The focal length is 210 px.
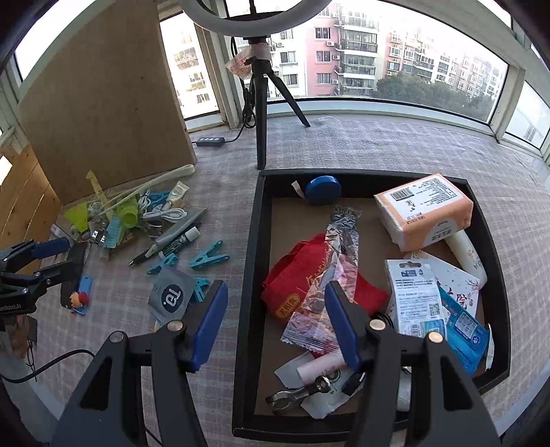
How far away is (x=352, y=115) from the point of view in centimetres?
42.2

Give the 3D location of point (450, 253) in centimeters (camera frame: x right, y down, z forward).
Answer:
(24.5, 3.4, 21.9)

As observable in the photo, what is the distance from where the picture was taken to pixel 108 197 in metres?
0.34

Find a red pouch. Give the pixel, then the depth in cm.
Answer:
[292, 279], 20.7 cm

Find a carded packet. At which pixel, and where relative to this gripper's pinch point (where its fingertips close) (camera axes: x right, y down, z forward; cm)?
(414, 295), offset (13.6, 2.9, 3.9)

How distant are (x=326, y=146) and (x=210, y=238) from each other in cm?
26.0

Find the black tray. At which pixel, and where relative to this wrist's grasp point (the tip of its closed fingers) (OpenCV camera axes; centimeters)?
[252,261], offset (-2.5, -0.4, 8.8)

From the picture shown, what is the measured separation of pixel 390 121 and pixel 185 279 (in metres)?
0.53

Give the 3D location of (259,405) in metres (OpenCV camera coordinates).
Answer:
(-0.018, 0.193, 0.172)

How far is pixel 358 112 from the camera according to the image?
0.42 m

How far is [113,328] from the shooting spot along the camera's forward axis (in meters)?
0.23

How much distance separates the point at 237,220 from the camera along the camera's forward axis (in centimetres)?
30.2

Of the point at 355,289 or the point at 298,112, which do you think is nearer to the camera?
the point at 355,289

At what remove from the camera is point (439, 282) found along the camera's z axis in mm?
180

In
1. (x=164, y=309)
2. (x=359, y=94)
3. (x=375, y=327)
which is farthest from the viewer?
(x=359, y=94)

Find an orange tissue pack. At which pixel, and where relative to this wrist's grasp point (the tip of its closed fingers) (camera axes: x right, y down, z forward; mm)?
[424,209], offset (162, -58, 60)

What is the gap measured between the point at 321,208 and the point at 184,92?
0.43 metres

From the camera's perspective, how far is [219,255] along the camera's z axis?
0.28 meters

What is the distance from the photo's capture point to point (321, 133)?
39.0cm

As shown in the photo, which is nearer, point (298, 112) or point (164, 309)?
point (164, 309)

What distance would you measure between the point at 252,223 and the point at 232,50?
1.151ft
